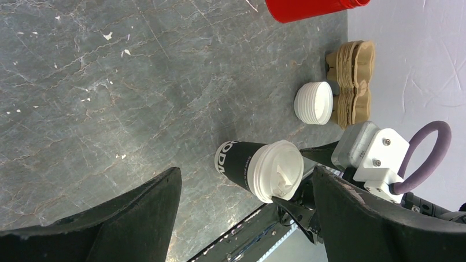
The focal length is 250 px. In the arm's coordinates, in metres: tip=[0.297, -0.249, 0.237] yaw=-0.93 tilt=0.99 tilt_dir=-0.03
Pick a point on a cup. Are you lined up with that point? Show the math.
Cup: at (262, 166)
Going straight down, the gripper lands at: (122, 133)
Error right in the image ≈ 0.138 m
Error up in the image ≈ -0.046 m
Image right, in the arm's axes = (cos(yaw), sin(yaw)) = (cos(-0.93), sin(-0.93)) = (0.598, -0.802)
Image up, in the arm's axes = (-sin(yaw), cos(yaw)) = (0.802, 0.598)
Move = error right · image right + error up · image up = 0.138 · (0.598, -0.802) + (-0.046) · (0.802, 0.598) = (0.046, -0.138) m
Goal = tip + move = (0.297, -0.249) + (0.046, -0.138) = (0.343, -0.387) m
Distance to move = √(0.046² + (-0.138)²) = 0.145 m
Lined up (within 0.02 m)? 0.145 ≥ 0.02, so no
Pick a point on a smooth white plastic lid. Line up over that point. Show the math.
Smooth white plastic lid: at (274, 174)
Going straight down, the gripper lands at: (122, 133)
Error right in the image ≈ 0.148 m
Error up in the image ≈ -0.058 m
Image right, in the arm's axes = (cos(yaw), sin(yaw)) = (cos(-0.93), sin(-0.93)) = (0.598, -0.802)
Image up, in the arm's axes = (-sin(yaw), cos(yaw)) = (0.802, 0.598)
Move = error right · image right + error up · image up = 0.148 · (0.598, -0.802) + (-0.058) · (0.802, 0.598) = (0.042, -0.153) m
Goal = tip + move = (0.297, -0.249) + (0.042, -0.153) = (0.339, -0.402) m
Distance to move = √(0.042² + (-0.153)²) = 0.159 m
Lined up already (within 0.02 m)? 0.159 ≥ 0.02, so no
